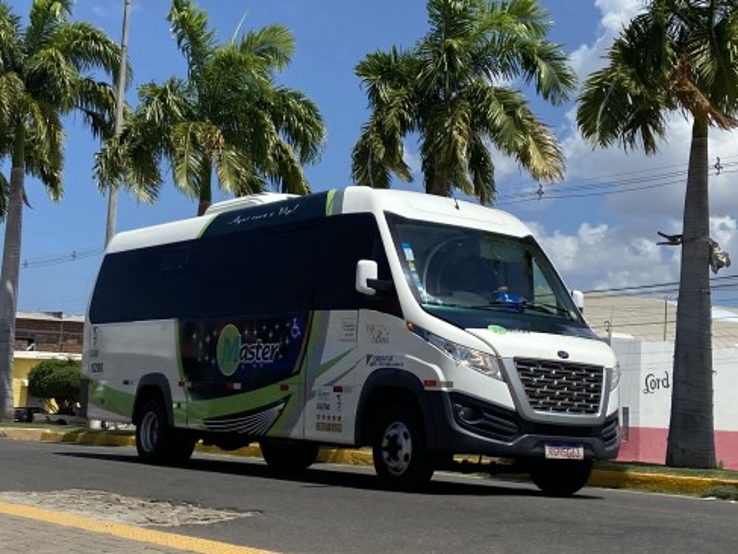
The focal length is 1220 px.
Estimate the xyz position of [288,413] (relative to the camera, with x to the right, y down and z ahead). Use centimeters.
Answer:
(-97, 166, 1475)

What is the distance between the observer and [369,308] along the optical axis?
534 inches

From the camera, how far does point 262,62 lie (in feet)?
92.7

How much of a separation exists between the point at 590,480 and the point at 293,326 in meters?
4.74

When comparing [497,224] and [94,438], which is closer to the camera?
[497,224]

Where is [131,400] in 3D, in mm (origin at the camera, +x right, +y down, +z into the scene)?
(-3510, 1822, 17914)

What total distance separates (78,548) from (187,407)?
877 cm

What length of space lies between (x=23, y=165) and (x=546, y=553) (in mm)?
27199

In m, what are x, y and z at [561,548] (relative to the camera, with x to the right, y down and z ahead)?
(1.37, 1.93, 8.70)

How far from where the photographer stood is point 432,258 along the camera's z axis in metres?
13.4

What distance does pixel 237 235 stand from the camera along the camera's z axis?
16370mm

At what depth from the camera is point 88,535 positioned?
8.42m

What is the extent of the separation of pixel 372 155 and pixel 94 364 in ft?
27.1

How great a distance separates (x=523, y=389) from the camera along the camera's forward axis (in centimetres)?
1246

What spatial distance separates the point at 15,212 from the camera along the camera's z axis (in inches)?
1292

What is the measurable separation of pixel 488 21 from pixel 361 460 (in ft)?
32.6

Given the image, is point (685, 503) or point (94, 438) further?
point (94, 438)

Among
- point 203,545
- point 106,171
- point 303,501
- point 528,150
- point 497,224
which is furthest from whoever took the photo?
point 106,171

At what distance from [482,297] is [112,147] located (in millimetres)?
17550

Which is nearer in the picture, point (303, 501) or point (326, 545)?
point (326, 545)

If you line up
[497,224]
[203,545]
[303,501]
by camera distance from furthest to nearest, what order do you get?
[497,224] → [303,501] → [203,545]

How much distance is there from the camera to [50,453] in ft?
61.0

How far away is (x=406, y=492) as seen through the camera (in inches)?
500
